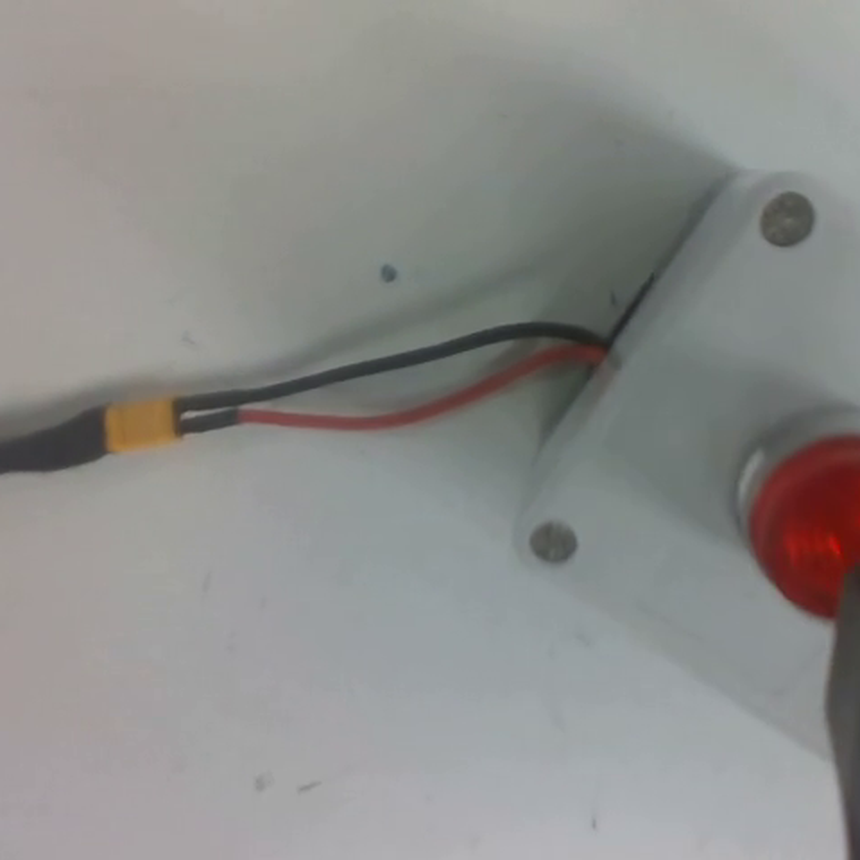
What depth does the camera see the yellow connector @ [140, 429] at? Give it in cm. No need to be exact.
around 24 centimeters

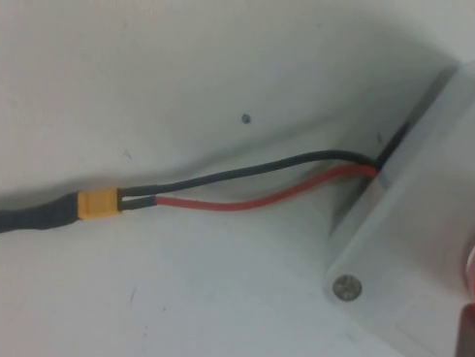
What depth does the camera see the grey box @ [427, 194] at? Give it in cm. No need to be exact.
around 14 centimeters

